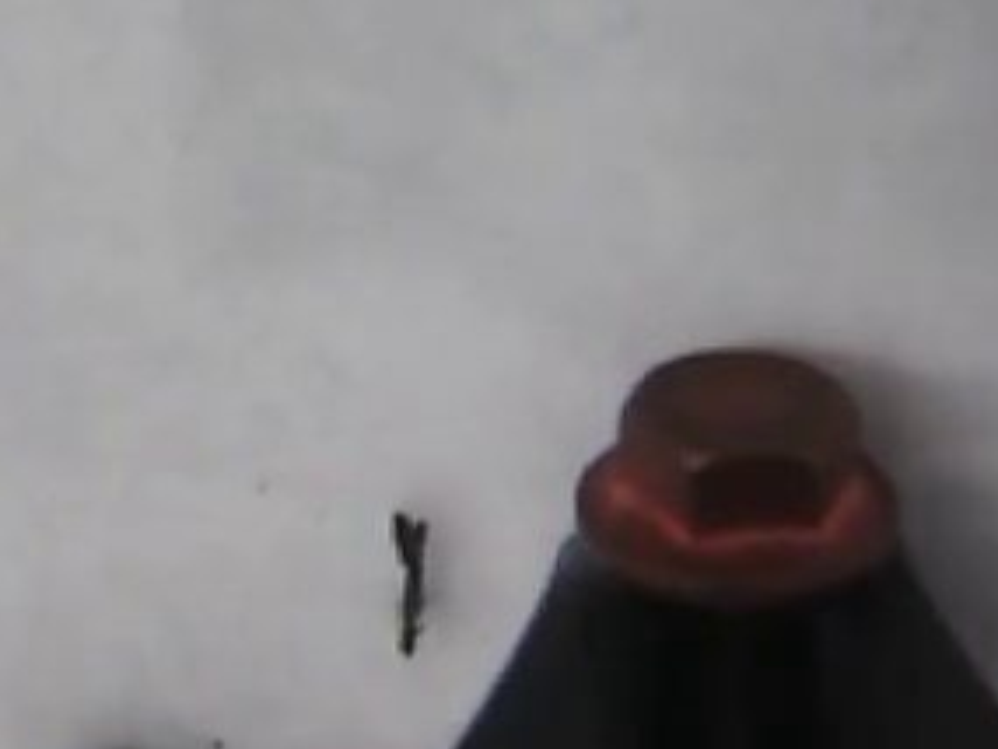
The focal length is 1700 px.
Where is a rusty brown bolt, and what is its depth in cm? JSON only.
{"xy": [737, 498], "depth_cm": 10.2}
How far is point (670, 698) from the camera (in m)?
0.098
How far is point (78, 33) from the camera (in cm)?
12.4
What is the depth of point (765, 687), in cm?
10.1
